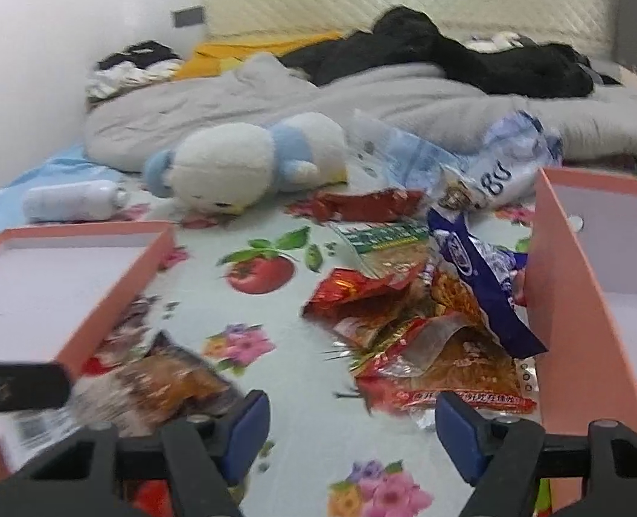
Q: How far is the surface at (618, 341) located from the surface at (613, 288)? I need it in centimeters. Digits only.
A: 26.1
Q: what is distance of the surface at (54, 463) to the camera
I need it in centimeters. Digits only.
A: 6.8
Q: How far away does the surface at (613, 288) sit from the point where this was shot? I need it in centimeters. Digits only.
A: 35.6
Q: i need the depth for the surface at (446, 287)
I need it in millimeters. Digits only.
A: 324
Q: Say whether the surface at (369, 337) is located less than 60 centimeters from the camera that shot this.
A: yes
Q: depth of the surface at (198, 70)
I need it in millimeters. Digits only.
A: 1634
